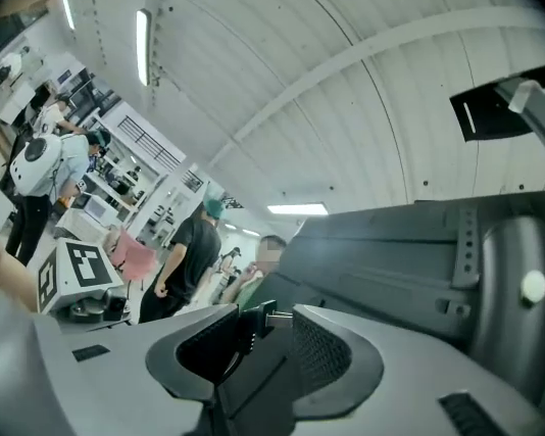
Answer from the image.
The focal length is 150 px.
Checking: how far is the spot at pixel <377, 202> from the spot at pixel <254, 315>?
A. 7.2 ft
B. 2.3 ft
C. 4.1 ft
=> A
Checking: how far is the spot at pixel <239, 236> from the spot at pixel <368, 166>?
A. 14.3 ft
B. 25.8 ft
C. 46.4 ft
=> A
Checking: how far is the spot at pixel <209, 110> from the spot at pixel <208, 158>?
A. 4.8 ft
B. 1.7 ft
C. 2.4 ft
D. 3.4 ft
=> A
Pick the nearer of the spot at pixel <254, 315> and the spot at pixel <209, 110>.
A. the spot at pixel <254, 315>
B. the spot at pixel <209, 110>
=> A
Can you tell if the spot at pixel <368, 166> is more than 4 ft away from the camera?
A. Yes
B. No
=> A
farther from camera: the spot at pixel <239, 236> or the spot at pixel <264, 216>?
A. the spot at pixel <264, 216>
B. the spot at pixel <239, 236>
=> B
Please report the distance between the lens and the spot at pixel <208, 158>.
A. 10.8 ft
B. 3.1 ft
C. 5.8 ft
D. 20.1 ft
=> A
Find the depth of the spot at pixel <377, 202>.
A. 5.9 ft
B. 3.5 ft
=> A
